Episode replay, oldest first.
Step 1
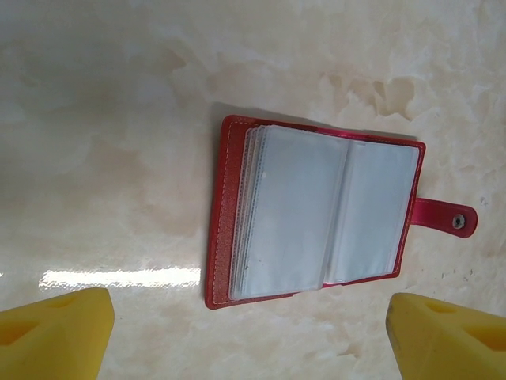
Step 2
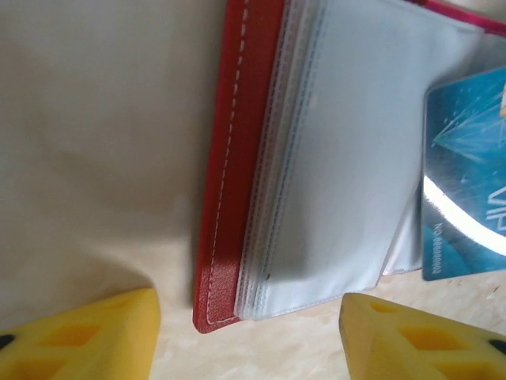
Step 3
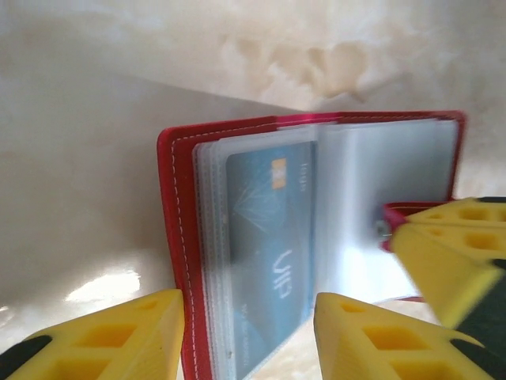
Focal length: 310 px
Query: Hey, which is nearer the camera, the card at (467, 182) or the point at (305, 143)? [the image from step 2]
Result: The point at (305, 143)
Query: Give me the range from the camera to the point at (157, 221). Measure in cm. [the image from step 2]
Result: 8.3 cm
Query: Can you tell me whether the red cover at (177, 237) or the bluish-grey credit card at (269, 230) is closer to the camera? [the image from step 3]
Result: The red cover
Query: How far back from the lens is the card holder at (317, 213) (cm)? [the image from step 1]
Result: 18.6 cm
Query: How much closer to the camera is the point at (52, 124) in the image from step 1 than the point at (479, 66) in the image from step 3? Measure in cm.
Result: 9.5 cm
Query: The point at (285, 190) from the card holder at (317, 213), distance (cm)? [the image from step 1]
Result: 2.9 cm
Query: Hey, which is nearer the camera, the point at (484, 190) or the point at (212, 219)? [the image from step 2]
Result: The point at (212, 219)
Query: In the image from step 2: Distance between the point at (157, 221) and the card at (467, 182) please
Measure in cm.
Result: 10.6 cm
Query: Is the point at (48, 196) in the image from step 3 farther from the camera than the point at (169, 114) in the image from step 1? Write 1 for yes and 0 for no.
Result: 0
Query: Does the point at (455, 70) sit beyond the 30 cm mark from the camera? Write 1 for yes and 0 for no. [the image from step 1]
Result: 0
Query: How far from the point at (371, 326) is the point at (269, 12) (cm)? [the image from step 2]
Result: 7.4 cm
